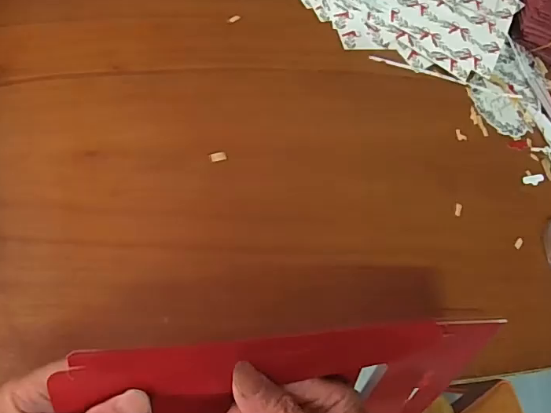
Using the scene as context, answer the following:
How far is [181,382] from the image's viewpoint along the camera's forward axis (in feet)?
0.77

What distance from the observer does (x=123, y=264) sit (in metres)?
0.30

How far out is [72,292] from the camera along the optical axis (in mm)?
285

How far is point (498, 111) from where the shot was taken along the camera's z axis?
408mm

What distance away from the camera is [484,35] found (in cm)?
41.1

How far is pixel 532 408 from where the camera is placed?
3.433 feet

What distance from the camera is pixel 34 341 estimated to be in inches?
10.60

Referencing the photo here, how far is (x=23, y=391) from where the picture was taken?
0.20 meters
